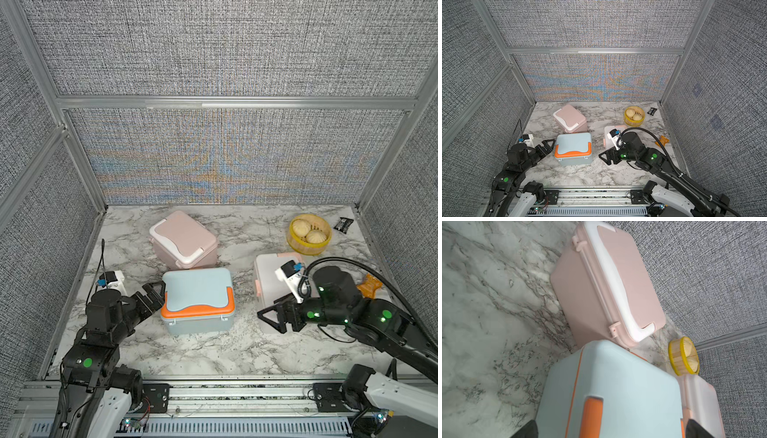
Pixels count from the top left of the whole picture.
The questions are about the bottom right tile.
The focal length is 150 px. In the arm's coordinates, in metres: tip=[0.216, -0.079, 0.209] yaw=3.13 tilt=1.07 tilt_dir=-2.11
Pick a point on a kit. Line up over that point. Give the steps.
Kit: at (620, 391)
Going straight down, the gripper lands at: (521, 416)
Error right in the picture ≈ 0.063 m
Error up in the picture ≈ 0.027 m
Picture right, in the arm's axes = (cos(yaw), sin(yaw)) = (cos(3.13), sin(3.13)) = (-1.000, 0.012)
Picture up, in the arm's axes = (-sin(yaw), cos(yaw)) = (-0.012, -1.000)
Move = error right × picture right + error up × picture up = 0.063 × (-1.000, 0.012) + 0.027 × (-0.012, -1.000) = (-0.063, -0.026) m
Target = tip + move = (0.216, -0.079) + (-0.063, -0.026) = (0.153, -0.105) m
Distance to move = √((-0.063)² + (-0.026)²) = 0.068 m
Lined up already (within 0.02 m)? 0.068 ≥ 0.02, so no
